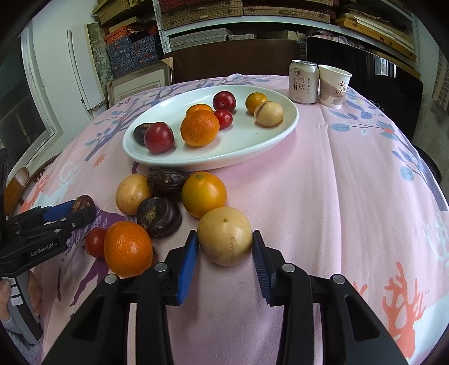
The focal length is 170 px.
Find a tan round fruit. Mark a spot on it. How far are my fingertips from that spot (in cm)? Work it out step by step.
Where the fingertips would meet: at (227, 239), depth ≈ 12.9 cm
Tan round fruit: at (225, 232), depth ≈ 10.7 cm
Ahead = object depth - fingertip depth = 10.7 - 12.9 = -2.2 cm
Right of the fingertips ≈ -0.1 cm
Down from the fingertips ≈ -1.1 cm
Distance = √(ahead² + right² + down²) = √((-2.2)² + (-0.1)² + (-1.1)²) = 2.5 cm
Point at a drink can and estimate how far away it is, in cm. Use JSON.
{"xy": [303, 72], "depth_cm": 25.1}
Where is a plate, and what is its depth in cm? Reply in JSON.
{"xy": [237, 143], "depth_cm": 20.9}
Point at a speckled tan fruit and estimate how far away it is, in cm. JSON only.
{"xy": [268, 114], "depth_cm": 21.0}
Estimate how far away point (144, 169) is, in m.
0.21
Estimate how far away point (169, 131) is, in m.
0.20
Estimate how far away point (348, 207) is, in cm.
13.4
